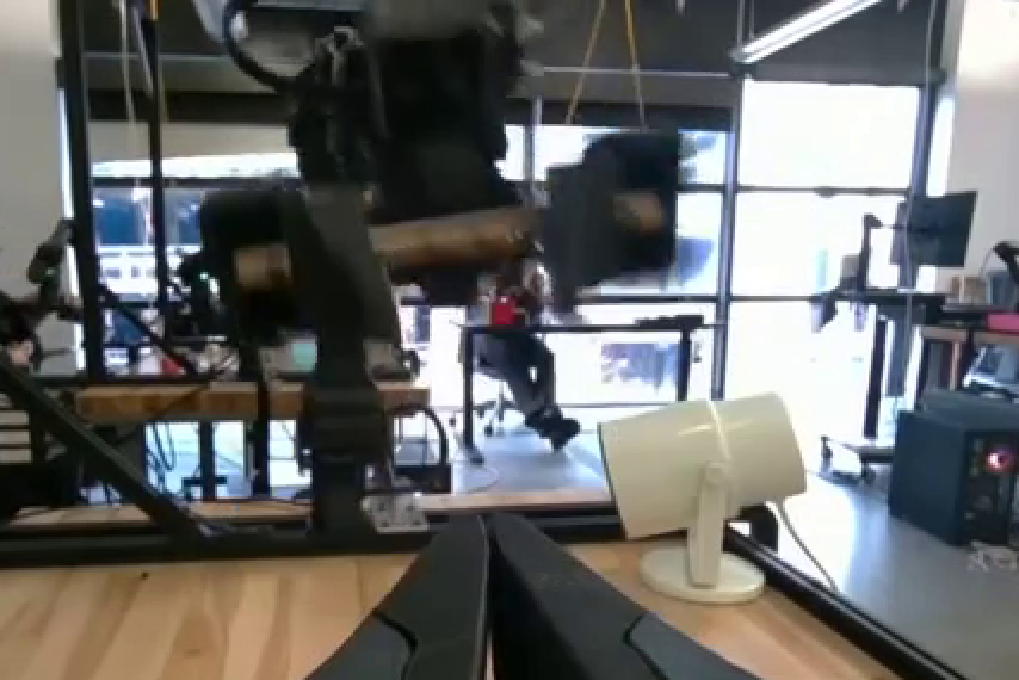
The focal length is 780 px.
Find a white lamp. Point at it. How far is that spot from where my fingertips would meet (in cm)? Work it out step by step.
Where the fingertips would meet: pixel (500, 554), depth ≈ 10.9 cm
White lamp: pixel (702, 456), depth ≈ 62.0 cm
Forward = object depth − fingertip depth = 62.0 − 10.9 = 51.1 cm
Right of the fingertips ≈ 21.1 cm
Down from the fingertips ≈ 0.9 cm
Distance = √(forward² + right² + down²) = √(51.1² + 21.1² + 0.9²) = 55.3 cm
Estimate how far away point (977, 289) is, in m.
3.574
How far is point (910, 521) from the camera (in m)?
3.320
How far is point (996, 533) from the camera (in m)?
3.077
